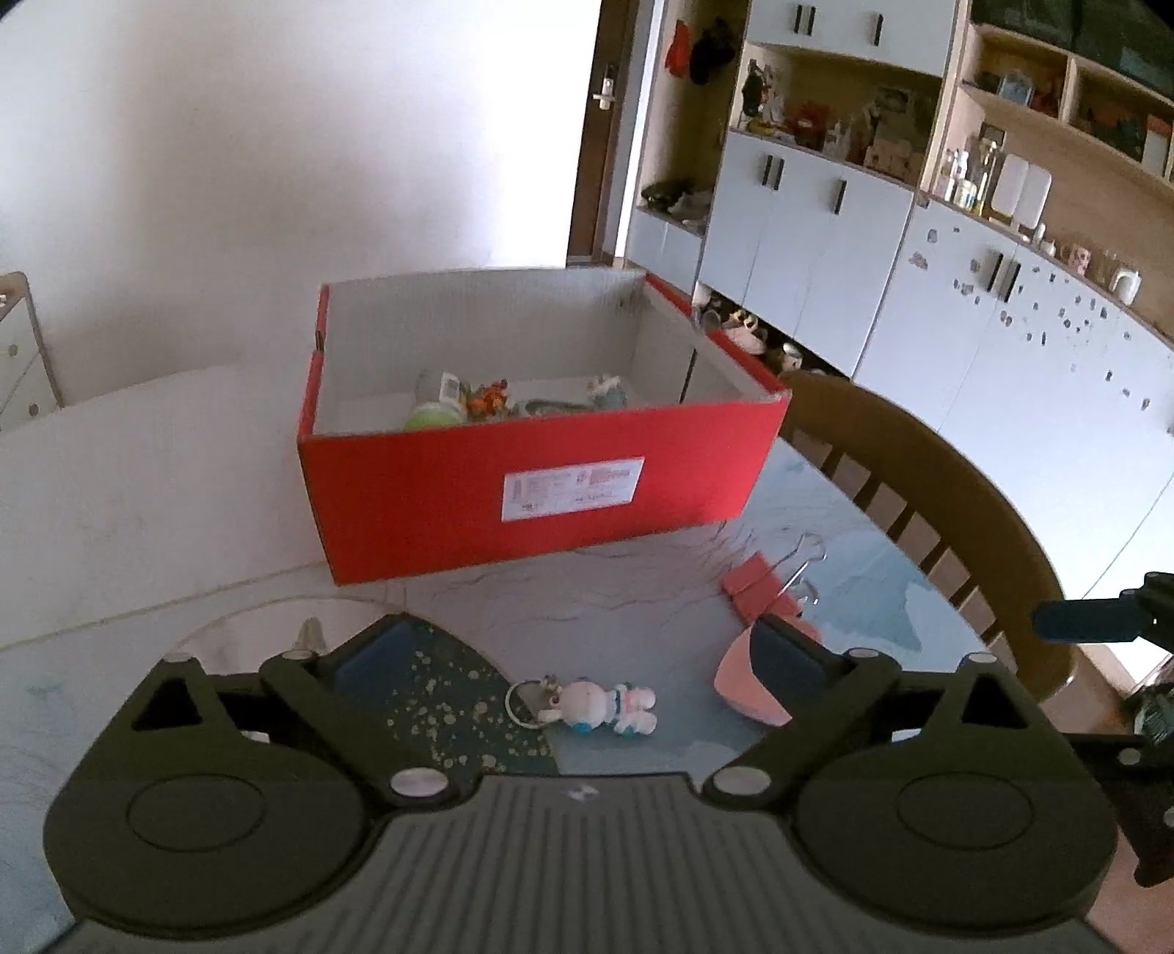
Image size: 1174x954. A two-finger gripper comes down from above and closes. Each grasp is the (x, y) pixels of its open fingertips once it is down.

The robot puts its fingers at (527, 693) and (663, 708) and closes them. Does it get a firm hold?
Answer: Yes

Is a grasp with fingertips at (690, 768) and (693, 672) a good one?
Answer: No

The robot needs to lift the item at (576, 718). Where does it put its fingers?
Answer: [[591, 757], [598, 666]]

